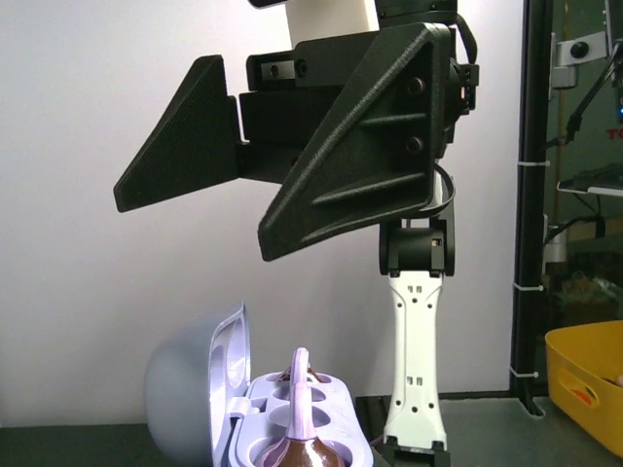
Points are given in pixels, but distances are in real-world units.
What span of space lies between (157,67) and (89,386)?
0.599m

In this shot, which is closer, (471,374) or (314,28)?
(314,28)

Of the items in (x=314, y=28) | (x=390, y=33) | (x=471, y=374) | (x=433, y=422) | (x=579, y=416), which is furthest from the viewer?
(x=471, y=374)

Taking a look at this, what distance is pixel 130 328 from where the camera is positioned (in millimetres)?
764

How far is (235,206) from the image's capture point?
71.8 centimetres

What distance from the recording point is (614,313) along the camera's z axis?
2793mm

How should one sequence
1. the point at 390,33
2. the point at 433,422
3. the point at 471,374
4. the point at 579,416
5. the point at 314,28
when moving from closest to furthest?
the point at 390,33 < the point at 314,28 < the point at 433,422 < the point at 579,416 < the point at 471,374

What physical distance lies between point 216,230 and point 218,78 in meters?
0.530

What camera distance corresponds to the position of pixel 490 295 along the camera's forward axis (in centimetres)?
74.3

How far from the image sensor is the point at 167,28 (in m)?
0.662

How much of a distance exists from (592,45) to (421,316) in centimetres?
47.4

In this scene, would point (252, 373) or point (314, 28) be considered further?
point (252, 373)

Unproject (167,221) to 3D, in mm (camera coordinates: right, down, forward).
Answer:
(-249, -21, 724)

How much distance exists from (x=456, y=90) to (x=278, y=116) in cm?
12.3

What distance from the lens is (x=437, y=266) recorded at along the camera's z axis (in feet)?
1.603

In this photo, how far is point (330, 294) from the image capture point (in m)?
0.747

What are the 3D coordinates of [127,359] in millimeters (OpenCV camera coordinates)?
(-346, 236, 776)

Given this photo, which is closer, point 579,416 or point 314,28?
point 314,28

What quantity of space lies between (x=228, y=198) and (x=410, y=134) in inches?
22.91

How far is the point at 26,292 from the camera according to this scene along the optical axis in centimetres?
75.3

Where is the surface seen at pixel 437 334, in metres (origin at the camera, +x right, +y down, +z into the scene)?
(0.223, 0.179, 0.759)

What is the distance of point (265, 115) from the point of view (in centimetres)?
21.8

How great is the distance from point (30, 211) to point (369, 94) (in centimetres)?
77.4
